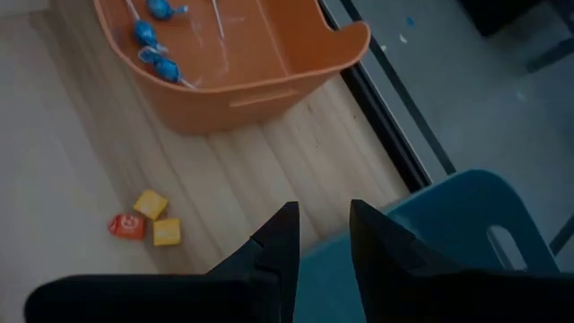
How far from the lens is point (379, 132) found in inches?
13.98

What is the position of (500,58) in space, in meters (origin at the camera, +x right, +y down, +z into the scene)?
(1.400, -0.689, 1.915)

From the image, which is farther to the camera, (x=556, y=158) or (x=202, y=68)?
(x=556, y=158)

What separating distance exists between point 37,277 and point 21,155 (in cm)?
9.5

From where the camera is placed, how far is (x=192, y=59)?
0.300m

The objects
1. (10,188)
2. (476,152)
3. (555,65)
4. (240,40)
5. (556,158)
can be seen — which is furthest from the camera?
(555,65)

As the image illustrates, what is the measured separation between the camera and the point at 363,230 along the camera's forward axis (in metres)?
0.083

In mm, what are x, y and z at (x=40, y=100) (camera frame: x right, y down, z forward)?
(-209, -53, 244)

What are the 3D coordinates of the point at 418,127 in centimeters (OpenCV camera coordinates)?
(66.7, -18.2, 150.5)

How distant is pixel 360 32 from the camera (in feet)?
0.787

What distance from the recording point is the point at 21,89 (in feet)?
0.791

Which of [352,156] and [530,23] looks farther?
[530,23]

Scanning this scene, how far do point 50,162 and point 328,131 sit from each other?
262 mm

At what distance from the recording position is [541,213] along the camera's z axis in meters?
1.640

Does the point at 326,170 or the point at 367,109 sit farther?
the point at 367,109

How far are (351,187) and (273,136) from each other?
10.4 centimetres

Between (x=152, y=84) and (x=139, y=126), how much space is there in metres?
0.103

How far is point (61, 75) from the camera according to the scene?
0.833 feet

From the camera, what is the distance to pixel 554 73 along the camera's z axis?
208.6cm

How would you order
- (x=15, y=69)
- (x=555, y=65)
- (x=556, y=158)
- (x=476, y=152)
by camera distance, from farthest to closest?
(x=555, y=65)
(x=556, y=158)
(x=476, y=152)
(x=15, y=69)

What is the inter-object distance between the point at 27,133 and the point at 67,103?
0.038 meters

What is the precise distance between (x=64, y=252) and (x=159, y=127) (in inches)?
4.87

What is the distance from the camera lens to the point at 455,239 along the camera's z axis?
0.290 m
